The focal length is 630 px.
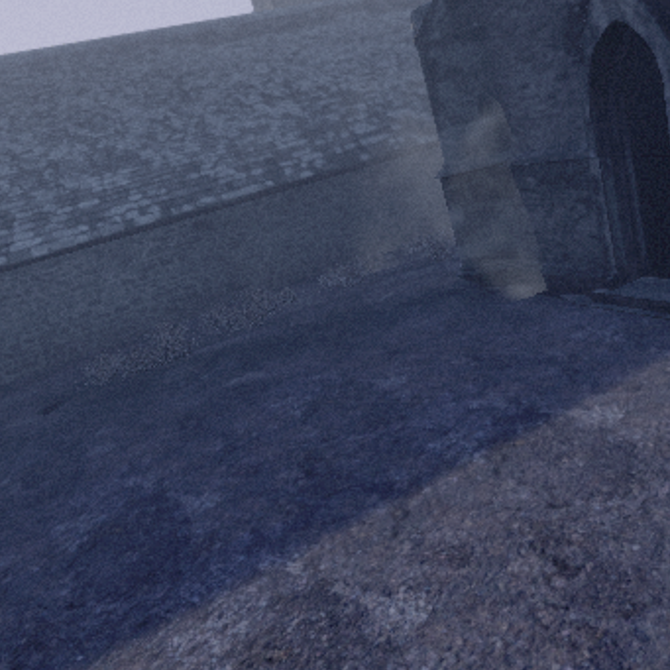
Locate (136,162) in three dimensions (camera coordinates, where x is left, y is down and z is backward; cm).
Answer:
(575, -508, -1834)

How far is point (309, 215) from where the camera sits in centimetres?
1892

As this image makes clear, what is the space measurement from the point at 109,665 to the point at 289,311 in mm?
10770

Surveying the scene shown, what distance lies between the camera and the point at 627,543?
499 cm

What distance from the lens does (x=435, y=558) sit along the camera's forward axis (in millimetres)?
5493

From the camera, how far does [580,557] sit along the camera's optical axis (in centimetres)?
501

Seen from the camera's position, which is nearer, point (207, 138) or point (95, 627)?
point (95, 627)

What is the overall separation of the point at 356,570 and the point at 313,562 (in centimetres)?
48

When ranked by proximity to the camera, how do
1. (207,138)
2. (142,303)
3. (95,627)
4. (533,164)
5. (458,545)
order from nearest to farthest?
1. (458,545)
2. (95,627)
3. (533,164)
4. (142,303)
5. (207,138)

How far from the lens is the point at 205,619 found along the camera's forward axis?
18.5 ft

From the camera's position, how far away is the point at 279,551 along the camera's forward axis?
6.27 metres

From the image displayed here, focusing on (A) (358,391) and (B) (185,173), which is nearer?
(A) (358,391)

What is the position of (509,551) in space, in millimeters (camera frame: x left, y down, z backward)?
(-1472, 1796, -5309)

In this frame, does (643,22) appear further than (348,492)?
Yes

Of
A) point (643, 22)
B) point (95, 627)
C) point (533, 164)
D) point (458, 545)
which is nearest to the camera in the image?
point (458, 545)

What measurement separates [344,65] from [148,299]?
11317 millimetres

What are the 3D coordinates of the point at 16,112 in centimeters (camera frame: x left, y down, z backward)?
(962, -678, -1918)

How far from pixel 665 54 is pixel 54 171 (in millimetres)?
15836

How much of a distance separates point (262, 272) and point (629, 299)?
1140 cm

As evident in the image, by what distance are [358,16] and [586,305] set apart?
19106 millimetres

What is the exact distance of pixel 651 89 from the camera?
8.81 meters

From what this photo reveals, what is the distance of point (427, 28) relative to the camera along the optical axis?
11305 mm

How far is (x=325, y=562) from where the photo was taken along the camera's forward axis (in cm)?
589
